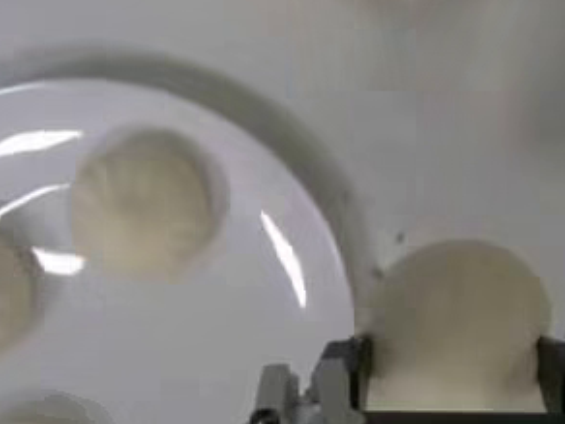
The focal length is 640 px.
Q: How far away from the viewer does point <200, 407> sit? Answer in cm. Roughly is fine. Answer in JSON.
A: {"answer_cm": 45}
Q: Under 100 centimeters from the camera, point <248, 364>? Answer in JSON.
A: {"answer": true}
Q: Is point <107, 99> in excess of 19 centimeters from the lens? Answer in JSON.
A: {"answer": true}
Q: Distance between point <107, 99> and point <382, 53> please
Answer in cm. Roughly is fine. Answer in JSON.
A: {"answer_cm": 18}
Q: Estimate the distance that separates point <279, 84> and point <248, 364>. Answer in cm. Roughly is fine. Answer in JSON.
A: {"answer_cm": 19}
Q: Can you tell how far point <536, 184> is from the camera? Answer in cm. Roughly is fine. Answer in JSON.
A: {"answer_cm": 46}
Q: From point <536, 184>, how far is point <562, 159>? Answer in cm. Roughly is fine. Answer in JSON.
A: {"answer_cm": 3}
